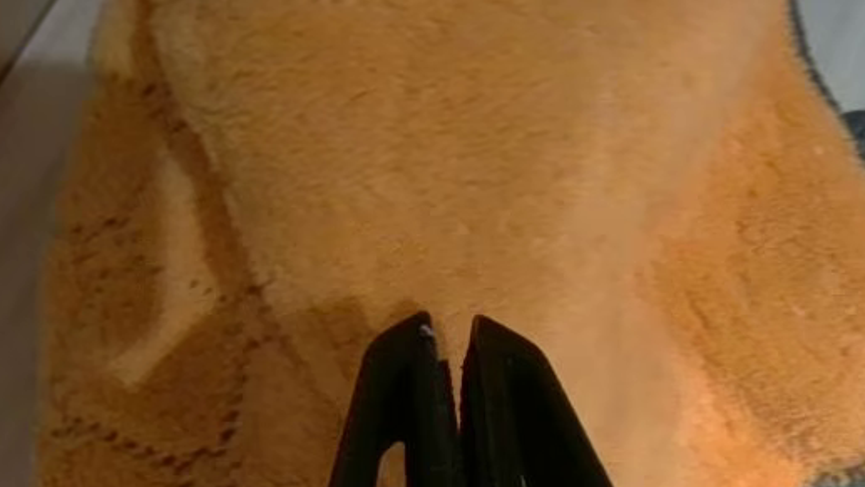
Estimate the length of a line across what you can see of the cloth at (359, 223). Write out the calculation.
Physical span ≈ 13.8 cm
Endpoints: (41, 306), (833, 102)
Span in pixels = √((833 − 41)² + (306 − 102)²) = 818 px
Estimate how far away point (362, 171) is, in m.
0.146
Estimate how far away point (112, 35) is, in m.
0.191
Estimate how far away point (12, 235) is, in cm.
21.2
